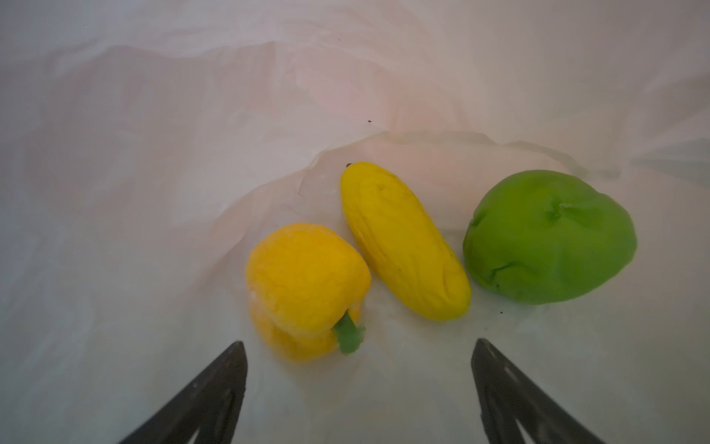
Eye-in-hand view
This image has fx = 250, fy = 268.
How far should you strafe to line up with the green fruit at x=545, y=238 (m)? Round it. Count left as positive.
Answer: -0.10
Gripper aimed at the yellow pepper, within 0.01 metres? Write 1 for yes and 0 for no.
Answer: 0
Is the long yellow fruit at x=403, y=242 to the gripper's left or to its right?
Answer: right
